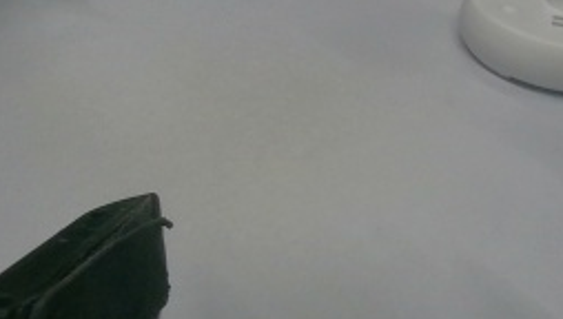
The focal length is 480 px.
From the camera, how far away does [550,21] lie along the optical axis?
0.252 metres

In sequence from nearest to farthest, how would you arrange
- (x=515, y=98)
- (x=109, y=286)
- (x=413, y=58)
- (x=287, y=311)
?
(x=109, y=286)
(x=287, y=311)
(x=515, y=98)
(x=413, y=58)

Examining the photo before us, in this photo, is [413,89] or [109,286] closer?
[109,286]

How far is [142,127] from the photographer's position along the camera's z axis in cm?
23.4

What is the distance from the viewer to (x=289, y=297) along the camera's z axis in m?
0.161

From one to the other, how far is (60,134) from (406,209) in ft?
0.515

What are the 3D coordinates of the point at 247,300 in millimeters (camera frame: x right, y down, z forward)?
(-11, 47, 161)

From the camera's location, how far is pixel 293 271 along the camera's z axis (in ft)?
0.554

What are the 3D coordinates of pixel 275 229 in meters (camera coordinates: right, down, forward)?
(-0.001, 0.027, 0.184)

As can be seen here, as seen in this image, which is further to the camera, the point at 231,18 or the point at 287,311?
the point at 231,18

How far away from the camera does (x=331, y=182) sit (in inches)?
7.96

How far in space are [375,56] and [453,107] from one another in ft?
0.203

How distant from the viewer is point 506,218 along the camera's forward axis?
0.183 metres

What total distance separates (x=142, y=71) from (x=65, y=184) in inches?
3.43

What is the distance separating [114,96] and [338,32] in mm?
138

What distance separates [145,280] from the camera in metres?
0.081

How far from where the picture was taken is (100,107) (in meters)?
0.247

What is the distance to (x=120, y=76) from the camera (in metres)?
0.269

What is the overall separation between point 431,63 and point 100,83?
0.180 metres

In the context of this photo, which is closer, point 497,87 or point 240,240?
point 240,240

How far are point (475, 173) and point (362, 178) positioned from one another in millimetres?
51

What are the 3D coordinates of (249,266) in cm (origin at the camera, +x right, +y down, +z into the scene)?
(-1.1, 3.8, 17.1)

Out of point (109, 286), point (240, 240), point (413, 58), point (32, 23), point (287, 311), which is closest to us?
point (109, 286)
